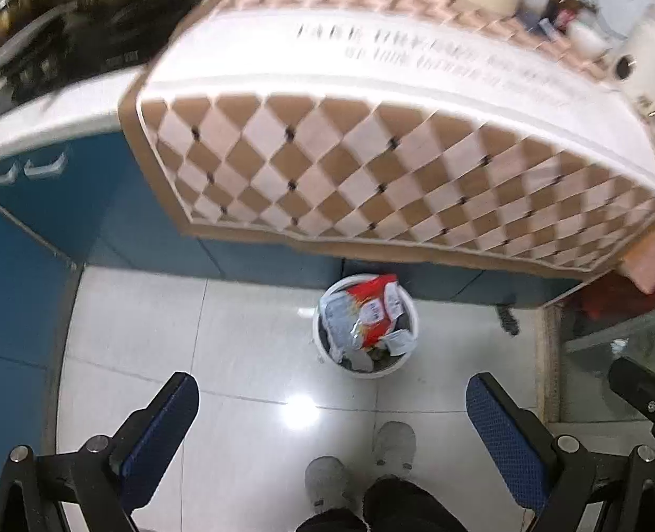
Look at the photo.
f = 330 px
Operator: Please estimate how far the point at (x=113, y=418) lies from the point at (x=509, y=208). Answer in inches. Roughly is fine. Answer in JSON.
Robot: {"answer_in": 45}
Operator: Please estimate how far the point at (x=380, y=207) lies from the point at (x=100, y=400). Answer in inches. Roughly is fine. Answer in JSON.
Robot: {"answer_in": 39}
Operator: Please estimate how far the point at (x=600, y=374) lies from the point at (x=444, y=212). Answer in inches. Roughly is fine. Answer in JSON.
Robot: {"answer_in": 28}
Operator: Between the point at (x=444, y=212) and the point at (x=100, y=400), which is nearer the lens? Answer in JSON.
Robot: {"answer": "point at (x=444, y=212)"}
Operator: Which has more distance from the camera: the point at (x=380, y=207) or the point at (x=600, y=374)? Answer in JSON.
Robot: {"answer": "point at (x=600, y=374)"}
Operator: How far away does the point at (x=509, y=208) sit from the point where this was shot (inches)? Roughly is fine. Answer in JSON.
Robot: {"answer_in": 17}
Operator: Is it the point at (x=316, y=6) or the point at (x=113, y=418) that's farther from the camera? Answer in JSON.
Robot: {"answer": "point at (x=113, y=418)"}
